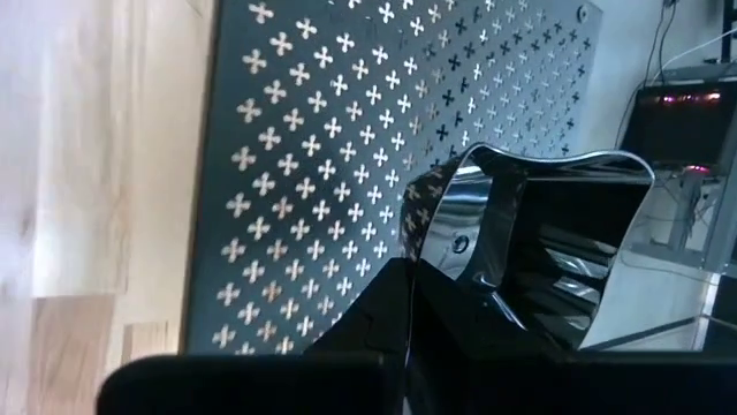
the point at column 372, row 40 depth estimate = 0.14 m
camera depth of the point at column 302, row 340 = 0.15 m
the point at column 693, row 293/the point at column 374, row 256 farther from lens = The point at column 693, row 293
estimated depth of the point at column 243, row 172 = 0.13 m
the point at column 243, row 172 / the point at column 693, row 293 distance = 4.54 m
the point at column 98, row 144 observed depth = 0.21 m
camera range to the point at column 120, row 208 = 0.22 m
